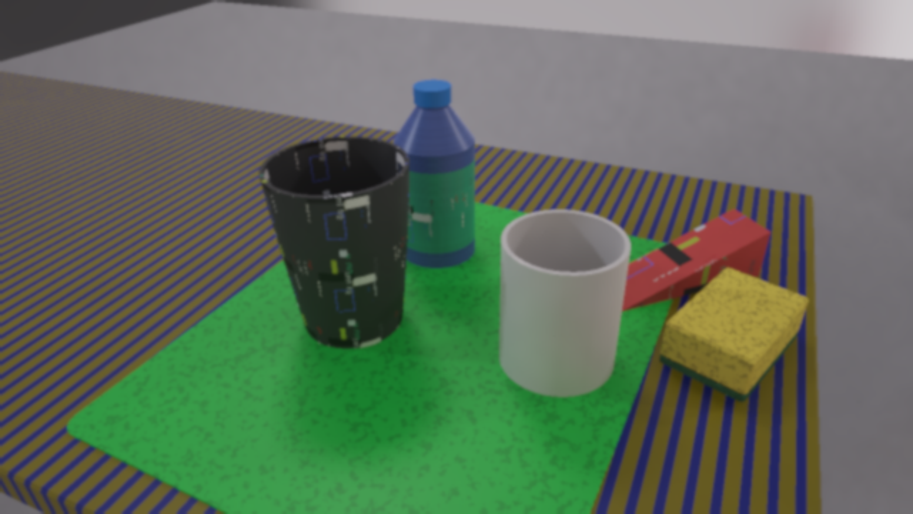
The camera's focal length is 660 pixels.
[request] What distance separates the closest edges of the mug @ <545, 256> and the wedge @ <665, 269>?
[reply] 3.4 cm
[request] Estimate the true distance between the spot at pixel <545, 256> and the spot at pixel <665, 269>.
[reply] 12.2 cm
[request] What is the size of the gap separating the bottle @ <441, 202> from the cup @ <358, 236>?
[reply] 3.7 cm
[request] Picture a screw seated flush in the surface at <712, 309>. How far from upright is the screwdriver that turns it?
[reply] 0°
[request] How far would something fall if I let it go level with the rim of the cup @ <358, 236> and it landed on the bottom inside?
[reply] 12.5 cm
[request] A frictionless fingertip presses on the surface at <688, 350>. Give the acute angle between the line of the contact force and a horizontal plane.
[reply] 0°
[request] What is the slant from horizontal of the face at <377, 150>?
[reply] 87°
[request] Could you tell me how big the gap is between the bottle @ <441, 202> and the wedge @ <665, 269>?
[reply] 10.6 cm
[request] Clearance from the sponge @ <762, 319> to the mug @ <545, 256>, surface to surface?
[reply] 3.2 cm
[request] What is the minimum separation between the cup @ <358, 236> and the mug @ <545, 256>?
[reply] 6.9 cm
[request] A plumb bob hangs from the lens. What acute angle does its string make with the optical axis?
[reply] 58°
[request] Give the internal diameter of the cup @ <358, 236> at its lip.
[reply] 9.3 cm
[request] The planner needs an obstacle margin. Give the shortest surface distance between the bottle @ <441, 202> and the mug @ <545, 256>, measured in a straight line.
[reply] 6.8 cm
